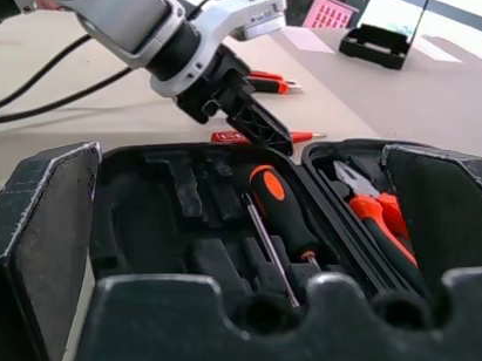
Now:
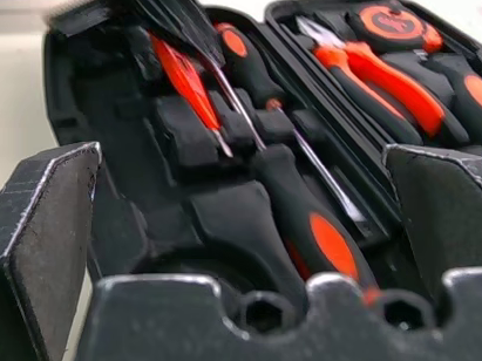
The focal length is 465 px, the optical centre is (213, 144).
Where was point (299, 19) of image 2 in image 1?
[336, 163]
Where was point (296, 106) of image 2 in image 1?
[330, 259]
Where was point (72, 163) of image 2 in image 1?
on the gripper
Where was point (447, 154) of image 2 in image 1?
on the gripper
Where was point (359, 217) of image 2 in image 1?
out of view
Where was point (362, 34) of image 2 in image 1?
hidden
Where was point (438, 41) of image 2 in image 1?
hidden
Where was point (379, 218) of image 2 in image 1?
out of view
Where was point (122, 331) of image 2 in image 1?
on the gripper
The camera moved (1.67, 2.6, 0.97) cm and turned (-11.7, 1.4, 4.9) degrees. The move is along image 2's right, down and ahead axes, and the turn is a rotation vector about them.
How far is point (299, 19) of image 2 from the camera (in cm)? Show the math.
In image 1: (336, 163)
Lens distortion: small
Corrected for the turn = (336, 163) rotated by (11.7, -1.4, -4.9) degrees = (323, 57)
Parallax in y = 57 − 19 = 38 px
Pixels from centre = 57 − 144 = -87 px
Depth = (focal length × move down − pixels from centre × move ahead) / parallax = (465 × 2.6 − (-87) × 0.97) / 38 = (1209 − (-84.39)) / 38 = 1293.39 / 38 = 34.0 cm
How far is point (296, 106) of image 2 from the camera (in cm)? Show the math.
In image 1: (330, 259)
Lens distortion: small
Corrected for the turn = (330, 259) rotated by (11.7, -1.4, -4.9) degrees = (320, 152)
Parallax in y = 152 − 106 = 46 px
Pixels from centre = 152 − 144 = 8 px
Depth = (focal length × move down − pixels from centre × move ahead) / parallax = (465 × 2.6 − 8 × 0.97) / 46 = (1209 − 7.76) / 46 = 1201.24 / 46 = 26.1 cm
